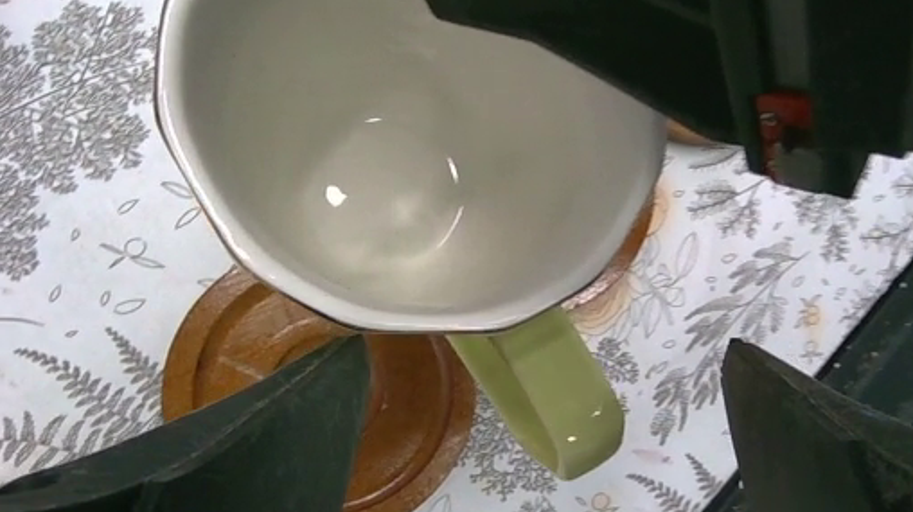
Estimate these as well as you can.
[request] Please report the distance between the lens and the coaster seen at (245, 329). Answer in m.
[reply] Roughly 0.25 m.
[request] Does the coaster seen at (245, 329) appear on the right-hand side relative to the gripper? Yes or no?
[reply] No.
